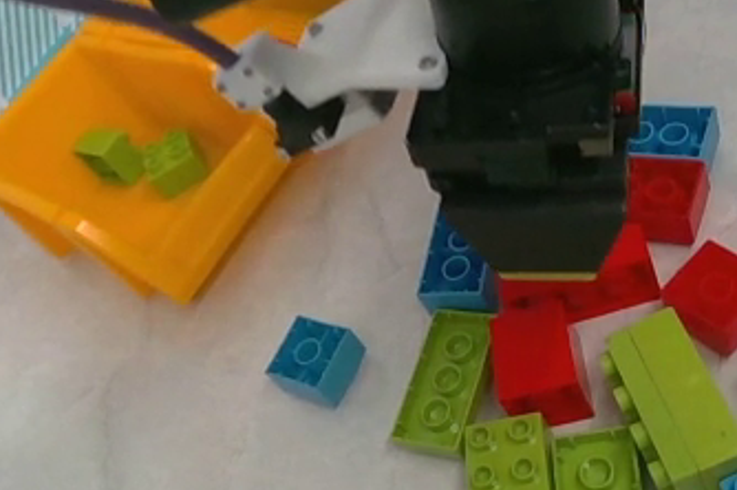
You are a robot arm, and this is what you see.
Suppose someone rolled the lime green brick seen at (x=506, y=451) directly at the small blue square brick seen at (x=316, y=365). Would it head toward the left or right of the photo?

Left

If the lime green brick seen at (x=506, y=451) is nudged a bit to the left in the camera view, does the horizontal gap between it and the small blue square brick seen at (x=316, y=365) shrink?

Yes

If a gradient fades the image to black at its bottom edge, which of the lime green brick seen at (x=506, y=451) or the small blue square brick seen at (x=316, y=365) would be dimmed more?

The lime green brick

